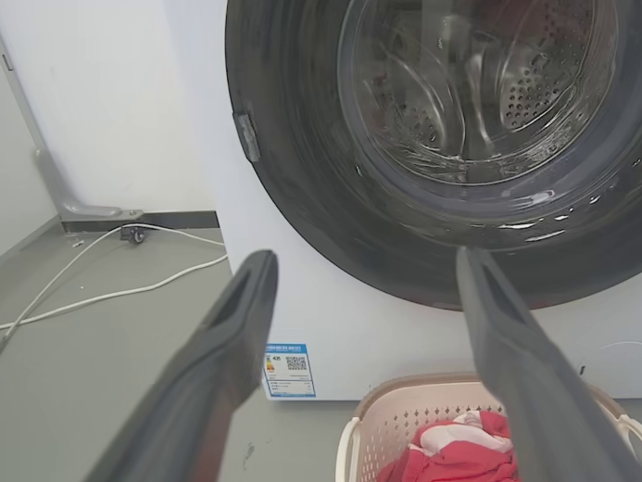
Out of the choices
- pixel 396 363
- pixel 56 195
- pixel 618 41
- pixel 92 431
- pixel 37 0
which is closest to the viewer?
pixel 618 41

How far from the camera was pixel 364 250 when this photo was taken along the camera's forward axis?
0.48 metres

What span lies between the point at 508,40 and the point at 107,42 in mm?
939

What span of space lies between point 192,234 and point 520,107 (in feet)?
3.23

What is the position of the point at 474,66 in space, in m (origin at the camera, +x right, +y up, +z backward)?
(0.155, 0.178, -0.440)

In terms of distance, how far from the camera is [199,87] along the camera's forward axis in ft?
1.50

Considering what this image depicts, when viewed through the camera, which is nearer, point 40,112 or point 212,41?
point 212,41

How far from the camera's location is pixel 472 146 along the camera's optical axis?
19.13 inches

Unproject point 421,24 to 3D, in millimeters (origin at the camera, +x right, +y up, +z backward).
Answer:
(95, 210, -425)

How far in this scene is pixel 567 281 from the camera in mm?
449

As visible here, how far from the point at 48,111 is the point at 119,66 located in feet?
0.77

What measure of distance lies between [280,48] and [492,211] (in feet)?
0.91

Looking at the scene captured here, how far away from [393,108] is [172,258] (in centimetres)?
83.6

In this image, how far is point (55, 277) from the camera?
1.17 metres

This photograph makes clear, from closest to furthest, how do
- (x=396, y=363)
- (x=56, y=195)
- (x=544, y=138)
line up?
(x=544, y=138)
(x=396, y=363)
(x=56, y=195)

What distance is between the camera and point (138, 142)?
117.6cm

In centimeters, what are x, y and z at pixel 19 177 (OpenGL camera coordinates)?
(-70.5, 15.1, -116.5)

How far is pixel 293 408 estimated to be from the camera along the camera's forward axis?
71.9 cm

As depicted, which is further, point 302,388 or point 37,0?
point 37,0

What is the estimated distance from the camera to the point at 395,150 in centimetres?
49.1

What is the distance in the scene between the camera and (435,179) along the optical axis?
1.660 feet

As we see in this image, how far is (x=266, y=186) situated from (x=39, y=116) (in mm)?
978

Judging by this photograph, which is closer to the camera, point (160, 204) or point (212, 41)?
point (212, 41)
